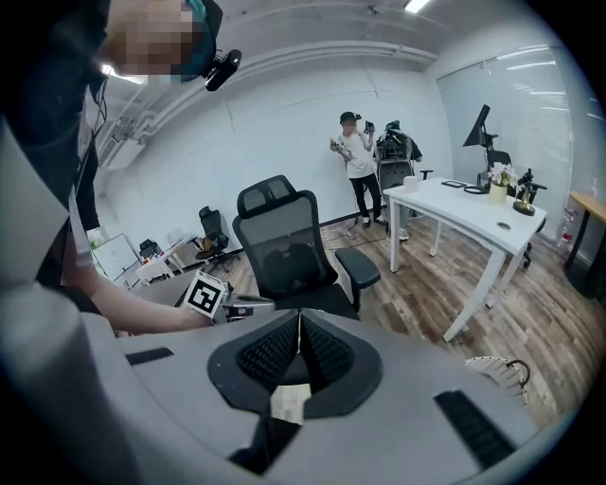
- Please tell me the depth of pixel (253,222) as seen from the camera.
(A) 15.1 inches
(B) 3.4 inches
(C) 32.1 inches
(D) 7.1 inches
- (C) 32.1 inches
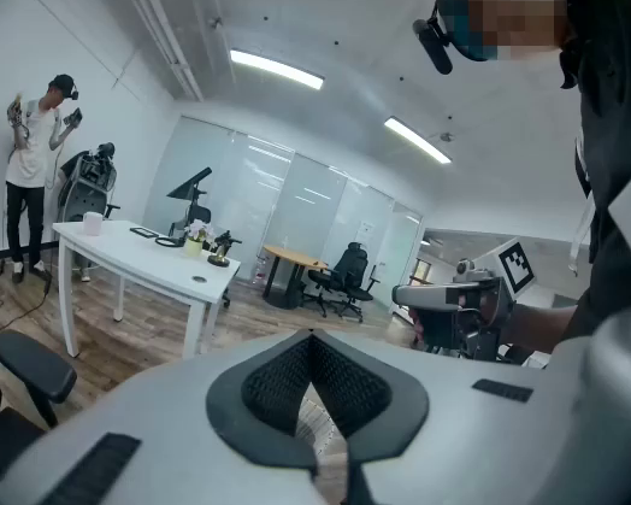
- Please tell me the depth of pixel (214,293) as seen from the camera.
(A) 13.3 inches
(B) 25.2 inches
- (B) 25.2 inches
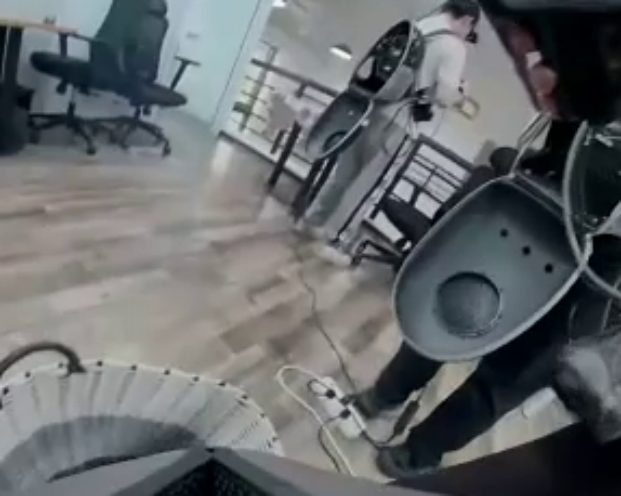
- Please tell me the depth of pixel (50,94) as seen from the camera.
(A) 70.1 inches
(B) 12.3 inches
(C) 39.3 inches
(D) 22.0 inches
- (A) 70.1 inches
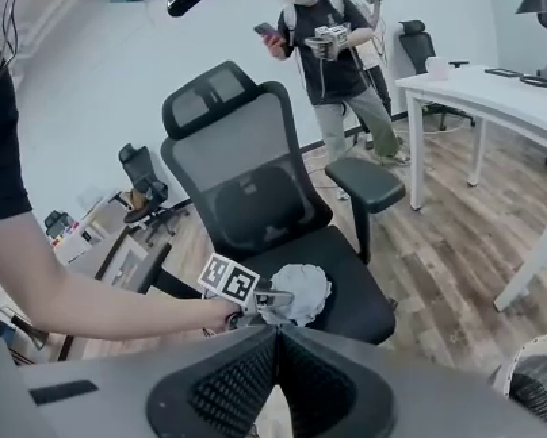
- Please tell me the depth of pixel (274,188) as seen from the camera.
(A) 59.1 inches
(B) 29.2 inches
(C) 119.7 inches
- (B) 29.2 inches
